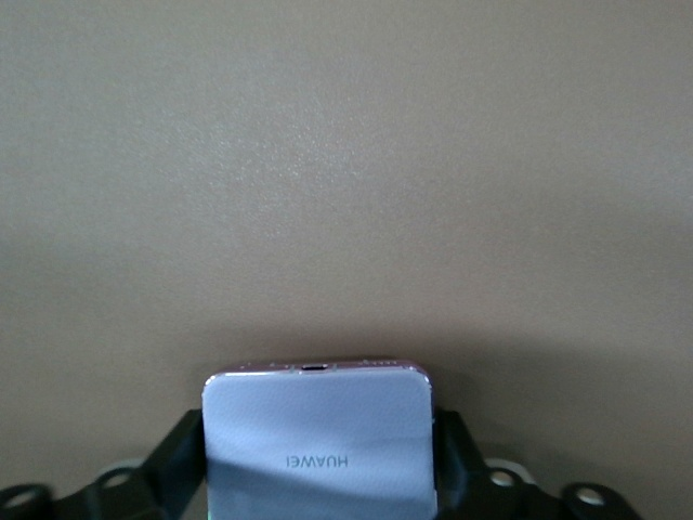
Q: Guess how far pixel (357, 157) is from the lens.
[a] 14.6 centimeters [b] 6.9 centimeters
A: [a] 14.6 centimeters
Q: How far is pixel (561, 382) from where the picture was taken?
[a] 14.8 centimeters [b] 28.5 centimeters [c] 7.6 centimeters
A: [a] 14.8 centimeters
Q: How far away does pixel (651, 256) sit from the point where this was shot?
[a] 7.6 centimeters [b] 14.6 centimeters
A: [b] 14.6 centimeters
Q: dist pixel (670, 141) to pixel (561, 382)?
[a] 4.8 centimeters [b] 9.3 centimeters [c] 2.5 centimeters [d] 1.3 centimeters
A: [b] 9.3 centimeters
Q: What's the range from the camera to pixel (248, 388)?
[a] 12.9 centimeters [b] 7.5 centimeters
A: [a] 12.9 centimeters
